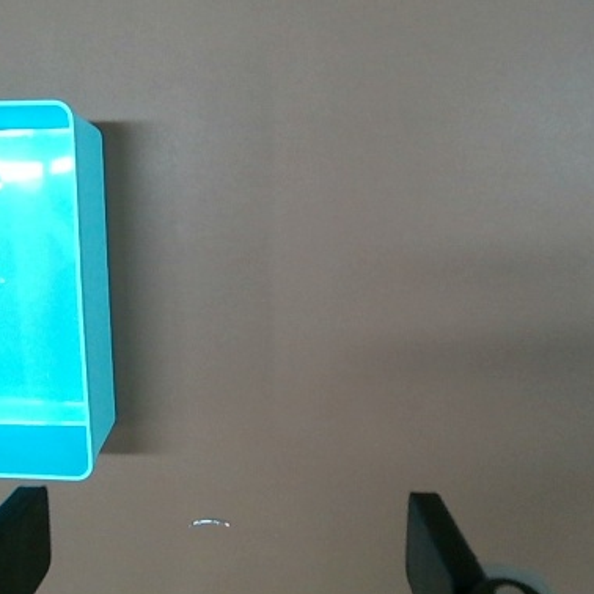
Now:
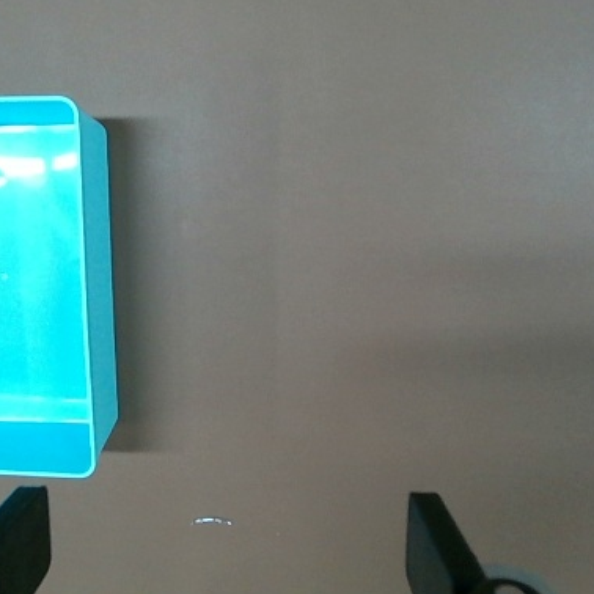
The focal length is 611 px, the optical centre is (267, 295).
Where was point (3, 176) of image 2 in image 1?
[0, 180]
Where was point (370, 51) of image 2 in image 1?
[363, 52]
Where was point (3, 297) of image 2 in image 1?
[1, 301]
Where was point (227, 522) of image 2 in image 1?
[225, 524]
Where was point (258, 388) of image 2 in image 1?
[255, 390]
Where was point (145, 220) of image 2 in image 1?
[141, 223]
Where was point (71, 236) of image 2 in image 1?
[67, 239]
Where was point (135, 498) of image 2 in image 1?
[134, 501]
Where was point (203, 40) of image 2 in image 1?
[197, 43]
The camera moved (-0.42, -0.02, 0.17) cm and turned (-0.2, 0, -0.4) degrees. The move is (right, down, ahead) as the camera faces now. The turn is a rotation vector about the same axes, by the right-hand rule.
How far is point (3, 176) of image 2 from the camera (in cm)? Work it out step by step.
Match in image 1: (0, 180)
Lens distortion: small
With the camera's turn undone = (0, 180) rotated by (0.2, 0, 0.4) degrees = (1, 176)
Parallax in x = 1 - 3 = -2 px, too small to triangulate
Depth by eye ≈ 59.2 cm
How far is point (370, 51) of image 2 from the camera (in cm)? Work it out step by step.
Match in image 1: (363, 52)
Lens distortion: small
With the camera's turn undone = (363, 52) rotated by (0.2, 0, 0.4) degrees = (365, 50)
Parallax in x = 365 - 370 = -5 px, too small to triangulate
Depth by eye ≈ 55.6 cm
